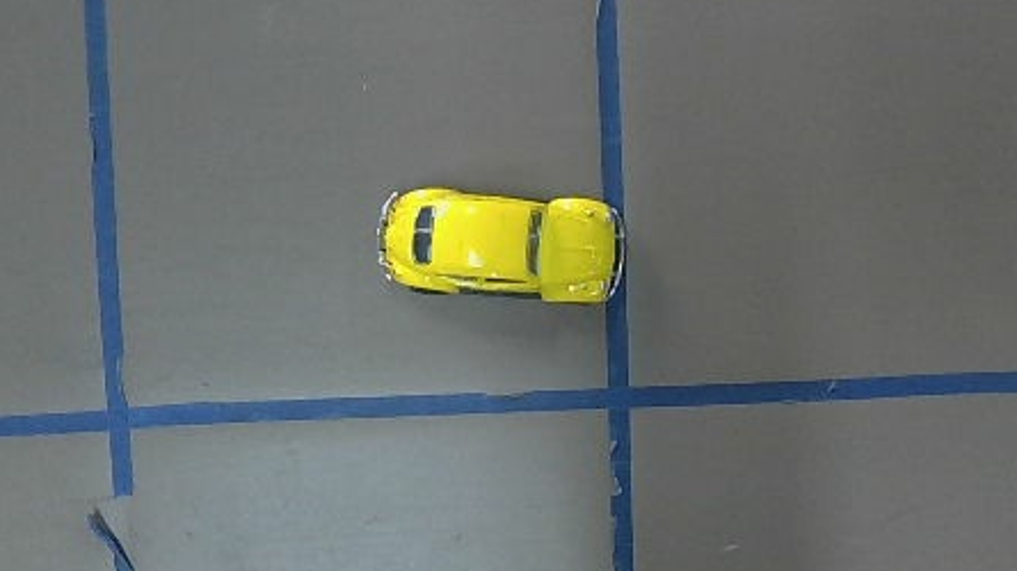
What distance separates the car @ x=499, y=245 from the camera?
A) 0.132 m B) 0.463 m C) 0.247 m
B) 0.463 m
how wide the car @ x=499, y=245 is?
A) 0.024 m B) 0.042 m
B) 0.042 m
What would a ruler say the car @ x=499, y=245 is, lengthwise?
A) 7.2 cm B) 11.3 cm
B) 11.3 cm
